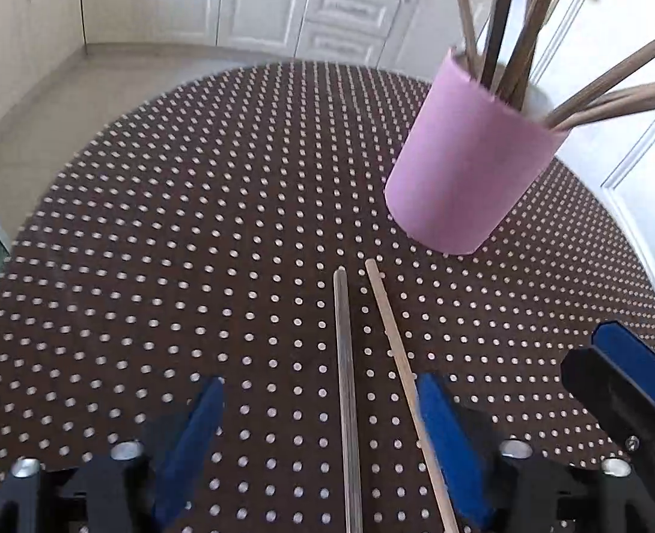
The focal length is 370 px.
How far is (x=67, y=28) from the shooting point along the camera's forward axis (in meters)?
1.21

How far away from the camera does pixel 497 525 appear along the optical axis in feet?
0.19

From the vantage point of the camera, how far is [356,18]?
138.5 cm

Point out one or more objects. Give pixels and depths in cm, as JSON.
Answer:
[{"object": "pink cup", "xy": [470, 165], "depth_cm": 17.3}]

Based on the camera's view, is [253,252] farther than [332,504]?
Yes

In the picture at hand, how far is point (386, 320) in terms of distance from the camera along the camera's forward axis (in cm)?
18.9

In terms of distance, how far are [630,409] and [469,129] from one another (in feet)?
0.46

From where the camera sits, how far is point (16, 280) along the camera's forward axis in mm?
151

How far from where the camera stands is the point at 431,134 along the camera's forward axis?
182mm

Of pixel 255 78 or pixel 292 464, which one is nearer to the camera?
pixel 292 464

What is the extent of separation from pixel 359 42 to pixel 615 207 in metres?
1.44

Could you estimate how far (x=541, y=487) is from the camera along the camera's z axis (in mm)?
61

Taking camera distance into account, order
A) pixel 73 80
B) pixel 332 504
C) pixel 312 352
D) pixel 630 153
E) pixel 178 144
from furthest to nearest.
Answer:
pixel 73 80 → pixel 630 153 → pixel 178 144 → pixel 312 352 → pixel 332 504

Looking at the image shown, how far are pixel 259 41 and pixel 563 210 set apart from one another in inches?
65.41

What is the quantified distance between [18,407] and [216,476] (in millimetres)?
100

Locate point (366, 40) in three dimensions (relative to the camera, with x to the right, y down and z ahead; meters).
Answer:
(0.181, -1.035, 1.473)

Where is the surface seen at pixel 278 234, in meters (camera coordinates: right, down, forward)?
(-0.027, -0.018, 0.205)

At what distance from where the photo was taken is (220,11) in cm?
136.7
